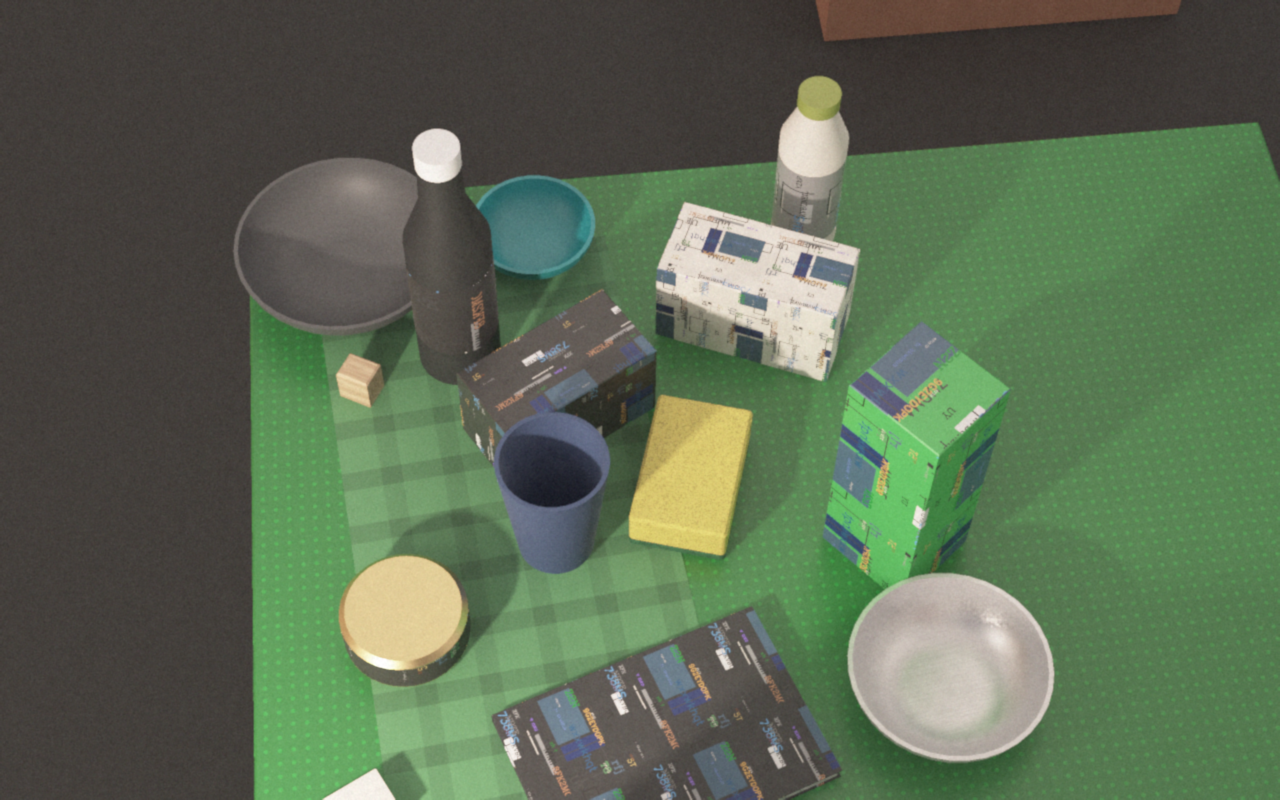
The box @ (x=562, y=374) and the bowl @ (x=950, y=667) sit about 0.33m from each other.
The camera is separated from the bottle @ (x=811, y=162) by 1.44m.
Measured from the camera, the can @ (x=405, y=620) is 1.32m away.
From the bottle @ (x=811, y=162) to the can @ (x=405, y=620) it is 0.43m.
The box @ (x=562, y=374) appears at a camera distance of 1.38m.
